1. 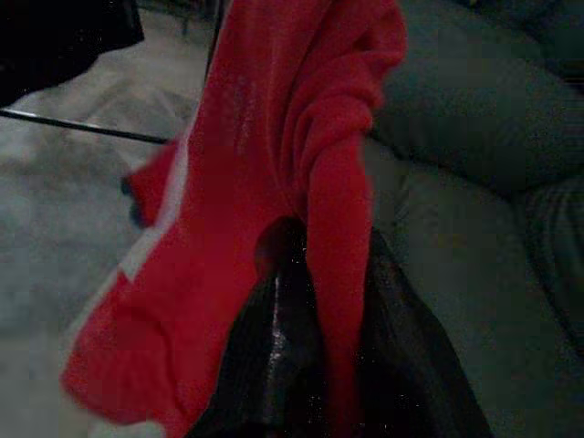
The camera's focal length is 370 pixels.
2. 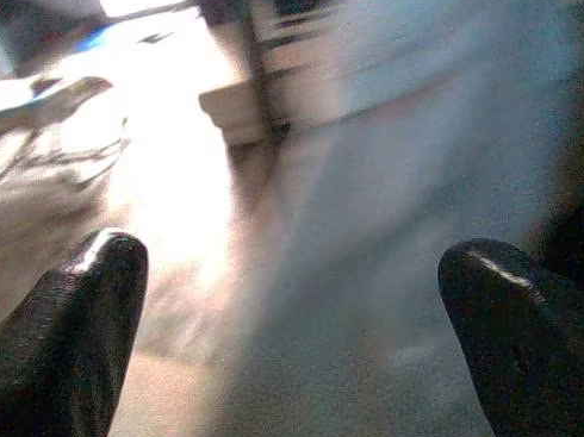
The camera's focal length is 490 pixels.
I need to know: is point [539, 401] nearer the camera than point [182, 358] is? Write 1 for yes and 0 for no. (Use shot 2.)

1

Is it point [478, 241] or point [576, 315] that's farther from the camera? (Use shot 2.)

point [478, 241]

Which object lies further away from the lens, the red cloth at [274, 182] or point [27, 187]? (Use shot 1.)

point [27, 187]

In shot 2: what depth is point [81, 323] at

0.065 metres

